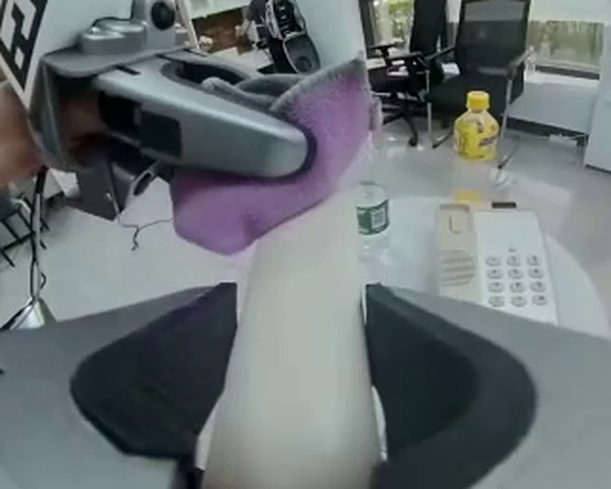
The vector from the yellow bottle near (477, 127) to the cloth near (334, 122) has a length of 0.343 m.
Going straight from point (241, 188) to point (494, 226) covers 0.404 m.
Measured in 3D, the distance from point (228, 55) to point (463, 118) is 3.155 m.
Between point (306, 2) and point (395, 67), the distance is 1.569 m.
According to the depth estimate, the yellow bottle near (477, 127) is 0.349 m from the camera.
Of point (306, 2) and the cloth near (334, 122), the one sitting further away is point (306, 2).
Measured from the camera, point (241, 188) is 0.134 m away.
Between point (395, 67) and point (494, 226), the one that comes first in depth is point (494, 226).
